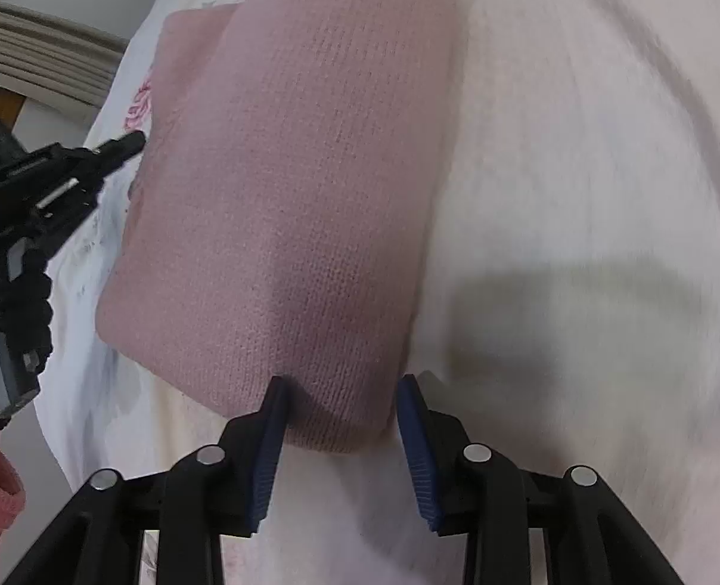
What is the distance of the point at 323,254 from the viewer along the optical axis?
0.376ft

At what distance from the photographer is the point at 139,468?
0.721 feet

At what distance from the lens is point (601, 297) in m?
0.09

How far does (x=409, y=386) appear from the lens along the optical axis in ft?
0.35

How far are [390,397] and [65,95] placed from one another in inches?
54.17

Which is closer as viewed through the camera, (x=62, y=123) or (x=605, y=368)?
(x=605, y=368)

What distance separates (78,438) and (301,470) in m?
0.40

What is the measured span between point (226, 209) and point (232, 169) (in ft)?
0.05

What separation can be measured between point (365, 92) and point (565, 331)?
0.326ft

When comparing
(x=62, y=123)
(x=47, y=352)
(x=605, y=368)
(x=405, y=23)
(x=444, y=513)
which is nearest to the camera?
(x=444, y=513)

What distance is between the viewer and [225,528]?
0.196 ft

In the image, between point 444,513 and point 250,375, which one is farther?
point 250,375

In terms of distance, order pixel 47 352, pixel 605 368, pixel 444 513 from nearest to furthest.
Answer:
pixel 444 513, pixel 605 368, pixel 47 352

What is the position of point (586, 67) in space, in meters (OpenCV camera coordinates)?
(0.087, -0.084, 0.099)

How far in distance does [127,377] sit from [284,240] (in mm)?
239

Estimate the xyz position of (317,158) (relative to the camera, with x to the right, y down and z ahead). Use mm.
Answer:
(-13, -44, 113)

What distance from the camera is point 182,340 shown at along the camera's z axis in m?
0.14

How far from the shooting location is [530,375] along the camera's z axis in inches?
3.97

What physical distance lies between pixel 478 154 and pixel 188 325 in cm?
13.0

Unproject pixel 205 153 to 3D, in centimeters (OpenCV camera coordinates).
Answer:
(-6.0, -5.4, 12.6)

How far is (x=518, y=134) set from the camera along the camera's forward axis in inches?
4.53

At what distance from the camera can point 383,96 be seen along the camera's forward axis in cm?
11.1

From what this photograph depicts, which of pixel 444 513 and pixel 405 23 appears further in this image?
pixel 405 23
